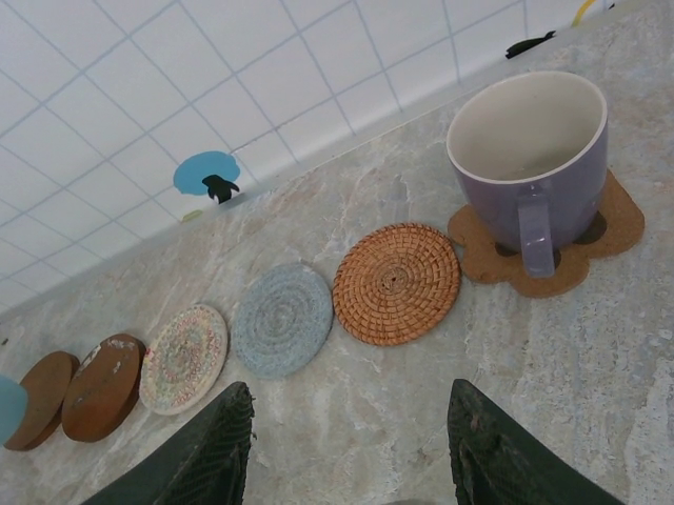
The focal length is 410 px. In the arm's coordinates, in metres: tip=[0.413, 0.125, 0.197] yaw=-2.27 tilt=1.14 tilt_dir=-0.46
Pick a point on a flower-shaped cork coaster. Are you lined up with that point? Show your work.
Flower-shaped cork coaster: pixel (616, 228)
Spot straight below the gripper: (503, 487)
Offset right in the image ≈ 0.104 m
Offset up in the image ≈ 0.142 m
Image right, in the arm's axes = (cos(yaw), sin(yaw)) = (cos(-2.27), sin(-2.27)) = (-0.644, -0.765)
Image up, in the arm's axes = (-sin(yaw), cos(yaw)) = (0.765, -0.644)
Move = offset right * image right + offset up * image up = 0.104 * (-0.644, -0.765) + 0.142 * (0.765, -0.644) = (0.042, -0.171) m
Target = tip + move = (0.413, 0.125) + (0.042, -0.171) = (0.455, -0.046) m
Length of the move = sqrt(0.042^2 + (-0.171)^2) = 0.176 m
Lined up (within 0.02 m)? 0.176 >= 0.02, so no
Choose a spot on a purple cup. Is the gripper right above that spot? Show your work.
Purple cup: pixel (528, 141)
Spot straight below the gripper: (503, 487)
Offset right in the image ≈ 0.070 m
Offset up in the image ≈ 0.207 m
Image right, in the arm's axes = (cos(yaw), sin(yaw)) = (cos(-2.27), sin(-2.27)) = (-0.644, -0.765)
Image up, in the arm's axes = (-sin(yaw), cos(yaw)) = (0.765, -0.644)
Move = offset right * image right + offset up * image up = 0.070 * (-0.644, -0.765) + 0.207 * (0.765, -0.644) = (0.113, -0.187) m
Target = tip + move = (0.413, 0.125) + (0.113, -0.187) = (0.526, -0.062) m
Length of the move = sqrt(0.113^2 + (-0.187)^2) = 0.218 m
Lined up (within 0.02 m)? 0.218 >= 0.02, so no
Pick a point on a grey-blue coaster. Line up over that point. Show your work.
Grey-blue coaster: pixel (281, 325)
Spot straight below the gripper: (503, 487)
Offset right in the image ≈ -0.157 m
Offset up in the image ≈ 0.131 m
Image right, in the arm's axes = (cos(yaw), sin(yaw)) = (cos(-2.27), sin(-2.27)) = (-0.644, -0.765)
Image up, in the arm's axes = (-sin(yaw), cos(yaw)) = (0.765, -0.644)
Move = offset right * image right + offset up * image up = -0.157 * (-0.644, -0.765) + 0.131 * (0.765, -0.644) = (0.201, 0.036) m
Target = tip + move = (0.413, 0.125) + (0.201, 0.036) = (0.614, 0.161) m
Length of the move = sqrt(0.201^2 + 0.036^2) = 0.204 m
Lined up before moving (within 0.02 m)? 0.204 >= 0.02, so no
